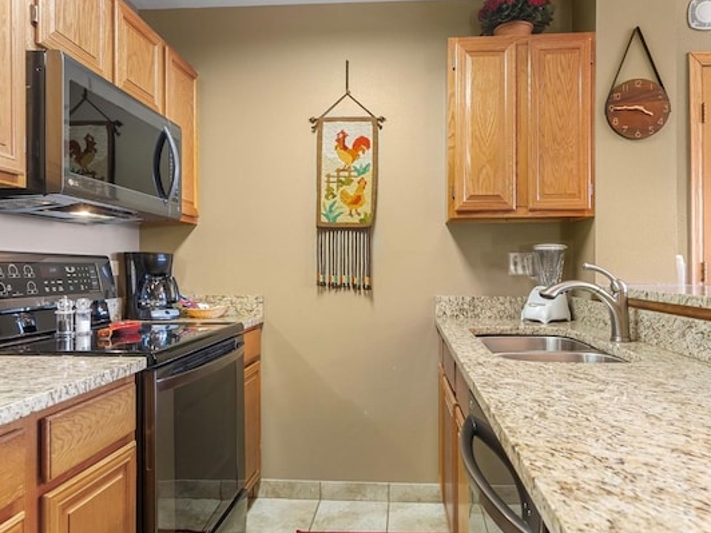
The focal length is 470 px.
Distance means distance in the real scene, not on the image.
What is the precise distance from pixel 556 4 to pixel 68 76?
221cm

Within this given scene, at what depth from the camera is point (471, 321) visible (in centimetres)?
225

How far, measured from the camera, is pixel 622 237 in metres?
2.02

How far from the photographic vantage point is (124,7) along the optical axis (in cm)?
183

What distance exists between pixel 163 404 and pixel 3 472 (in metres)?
0.49

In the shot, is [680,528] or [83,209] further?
[83,209]

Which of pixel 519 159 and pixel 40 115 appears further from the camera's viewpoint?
pixel 519 159

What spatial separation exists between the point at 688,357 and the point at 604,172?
1.04 meters

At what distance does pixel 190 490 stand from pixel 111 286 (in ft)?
3.35

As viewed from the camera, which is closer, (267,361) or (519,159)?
(519,159)

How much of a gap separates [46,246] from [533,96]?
211 centimetres

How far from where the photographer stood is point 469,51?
2075 mm

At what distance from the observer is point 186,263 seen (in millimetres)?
2522

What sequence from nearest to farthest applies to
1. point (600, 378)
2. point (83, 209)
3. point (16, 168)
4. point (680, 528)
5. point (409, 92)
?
point (680, 528), point (600, 378), point (16, 168), point (83, 209), point (409, 92)

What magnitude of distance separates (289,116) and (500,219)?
1.20 m

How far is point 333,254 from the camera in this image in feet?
7.98

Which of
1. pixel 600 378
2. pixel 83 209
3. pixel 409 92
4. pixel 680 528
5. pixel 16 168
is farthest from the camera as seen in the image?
pixel 409 92

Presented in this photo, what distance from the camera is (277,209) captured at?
2475 millimetres

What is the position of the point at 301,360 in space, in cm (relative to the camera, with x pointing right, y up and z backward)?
(-28, -49, -246)

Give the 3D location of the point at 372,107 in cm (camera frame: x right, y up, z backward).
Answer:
(9, 82, -241)

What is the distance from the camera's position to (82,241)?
6.84 ft

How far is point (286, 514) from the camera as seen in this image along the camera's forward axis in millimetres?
2262

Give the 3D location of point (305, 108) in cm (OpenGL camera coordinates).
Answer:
(-26, 82, -244)
